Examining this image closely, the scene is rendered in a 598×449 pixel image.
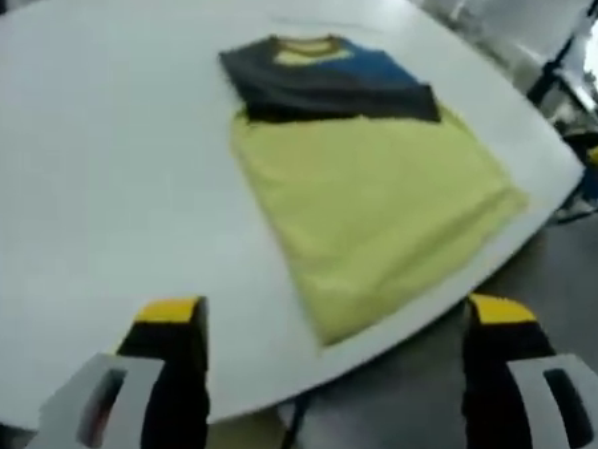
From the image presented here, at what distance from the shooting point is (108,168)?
228 mm

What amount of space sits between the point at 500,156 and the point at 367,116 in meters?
0.256

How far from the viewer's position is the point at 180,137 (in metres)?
0.264

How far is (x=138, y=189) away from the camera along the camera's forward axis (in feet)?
0.742

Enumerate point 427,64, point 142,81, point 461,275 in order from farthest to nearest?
point 427,64 > point 142,81 > point 461,275

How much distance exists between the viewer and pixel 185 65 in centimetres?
32.6

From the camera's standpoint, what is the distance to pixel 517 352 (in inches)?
2.57

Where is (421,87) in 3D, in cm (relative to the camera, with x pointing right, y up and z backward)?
(20.2, 22.5, -39.7)

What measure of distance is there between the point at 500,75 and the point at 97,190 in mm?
1034

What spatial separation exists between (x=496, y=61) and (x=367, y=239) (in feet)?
16.737

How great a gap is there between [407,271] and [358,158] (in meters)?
0.130

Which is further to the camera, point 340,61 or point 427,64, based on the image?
point 427,64

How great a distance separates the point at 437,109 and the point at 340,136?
21.1cm

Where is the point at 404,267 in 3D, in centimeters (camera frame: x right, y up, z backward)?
(9.2, -4.0, -23.7)

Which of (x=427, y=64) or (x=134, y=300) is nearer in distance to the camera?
(x=134, y=300)

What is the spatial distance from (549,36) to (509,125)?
4507mm

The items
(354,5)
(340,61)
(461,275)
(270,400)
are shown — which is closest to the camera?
(270,400)

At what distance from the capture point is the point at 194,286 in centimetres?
19.9

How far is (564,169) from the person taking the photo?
0.436 metres

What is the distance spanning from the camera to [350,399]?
17.9cm

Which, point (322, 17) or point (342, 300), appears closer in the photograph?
point (342, 300)

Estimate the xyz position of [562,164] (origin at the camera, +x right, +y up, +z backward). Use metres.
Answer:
(0.632, 0.119, -0.449)

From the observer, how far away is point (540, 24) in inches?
88.73
